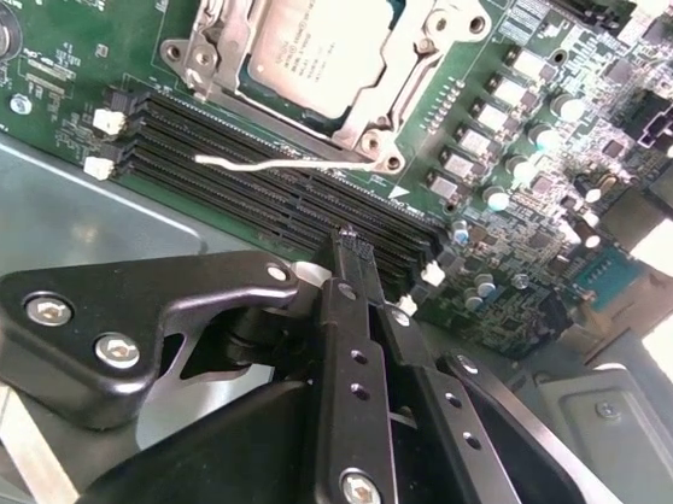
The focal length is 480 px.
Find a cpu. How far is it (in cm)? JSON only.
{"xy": [315, 41], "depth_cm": 16.4}
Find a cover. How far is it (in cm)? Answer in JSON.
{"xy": [404, 66], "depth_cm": 16.7}
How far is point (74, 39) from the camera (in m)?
0.18
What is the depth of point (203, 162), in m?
0.20
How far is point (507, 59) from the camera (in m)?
0.17
